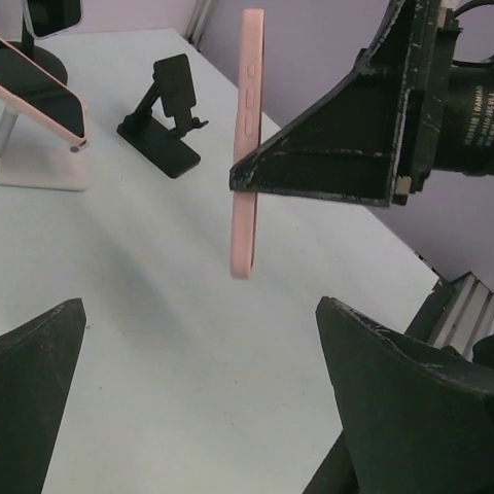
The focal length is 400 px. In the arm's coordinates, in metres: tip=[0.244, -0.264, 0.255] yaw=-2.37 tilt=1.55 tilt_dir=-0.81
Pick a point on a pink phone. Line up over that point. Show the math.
Pink phone: at (249, 87)
Going straight down, the gripper lands at: (92, 446)
Error right in the picture ≈ 0.020 m
Error up in the picture ≈ 0.120 m
Picture right, in the arm's axes = (cos(yaw), sin(yaw)) = (cos(-2.37), sin(-2.37)) = (-0.717, -0.697)
Picture up, in the arm's axes = (-sin(yaw), cos(yaw)) = (0.697, -0.717)
Move = error right * picture right + error up * picture up = 0.020 * (-0.717, -0.697) + 0.120 * (0.697, -0.717) = (0.069, -0.100) m
Target = tip + move = (0.244, -0.264) + (0.069, -0.100) = (0.313, -0.364) m
Distance to move = sqrt(0.069^2 + (-0.100)^2) = 0.121 m
Lined up already (within 0.02 m)? 0.121 >= 0.02, so no
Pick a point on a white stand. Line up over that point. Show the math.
White stand: at (32, 165)
Going straight down, the gripper lands at: (92, 446)
Error right in the picture ≈ -0.120 m
Error up in the picture ≈ 0.293 m
Picture right, in the arm's axes = (cos(yaw), sin(yaw)) = (cos(-2.37), sin(-2.37)) = (-0.717, -0.697)
Picture up, in the arm's axes = (-sin(yaw), cos(yaw)) = (0.697, -0.717)
Move = error right * picture right + error up * picture up = -0.120 * (-0.717, -0.697) + 0.293 * (0.697, -0.717) = (0.290, -0.126) m
Target = tip + move = (0.244, -0.264) + (0.290, -0.126) = (0.534, -0.390) m
Distance to move = sqrt(0.290^2 + (-0.126)^2) = 0.316 m
Lined up already (within 0.02 m)? 0.316 >= 0.02, so no
